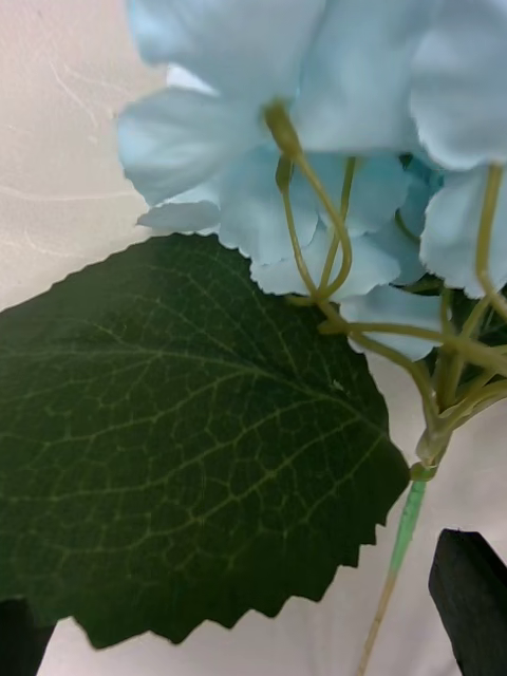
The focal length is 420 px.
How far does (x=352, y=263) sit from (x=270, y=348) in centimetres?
2.4

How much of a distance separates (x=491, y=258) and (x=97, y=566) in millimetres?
72

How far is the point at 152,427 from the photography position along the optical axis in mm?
67

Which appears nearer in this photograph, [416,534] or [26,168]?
[26,168]

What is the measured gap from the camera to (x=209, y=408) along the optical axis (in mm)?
70

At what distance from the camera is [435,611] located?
0.177 metres

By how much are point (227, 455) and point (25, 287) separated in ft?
0.303

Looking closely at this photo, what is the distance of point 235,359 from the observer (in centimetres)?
7.9

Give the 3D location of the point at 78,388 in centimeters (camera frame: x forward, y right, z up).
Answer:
(7.2, -3.0, -0.9)

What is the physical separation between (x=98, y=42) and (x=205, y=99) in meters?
0.070

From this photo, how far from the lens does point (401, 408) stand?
14.8 cm

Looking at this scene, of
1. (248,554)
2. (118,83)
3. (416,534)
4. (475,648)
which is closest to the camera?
(248,554)

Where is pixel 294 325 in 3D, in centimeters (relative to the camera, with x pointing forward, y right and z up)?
(9.2, 0.9, 0.3)

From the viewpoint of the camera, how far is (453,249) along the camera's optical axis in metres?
0.063

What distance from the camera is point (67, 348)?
0.265 feet

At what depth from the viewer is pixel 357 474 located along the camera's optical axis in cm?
7.0

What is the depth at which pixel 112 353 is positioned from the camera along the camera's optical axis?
0.078 m

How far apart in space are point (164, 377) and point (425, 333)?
0.054 meters

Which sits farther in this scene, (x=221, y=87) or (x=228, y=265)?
(x=228, y=265)

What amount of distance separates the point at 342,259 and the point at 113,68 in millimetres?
85

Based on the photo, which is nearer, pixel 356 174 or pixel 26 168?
pixel 356 174

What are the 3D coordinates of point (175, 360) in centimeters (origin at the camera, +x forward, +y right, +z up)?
(7.6, -1.4, -0.4)

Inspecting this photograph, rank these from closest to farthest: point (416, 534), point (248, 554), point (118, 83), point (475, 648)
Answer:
point (248, 554)
point (475, 648)
point (118, 83)
point (416, 534)
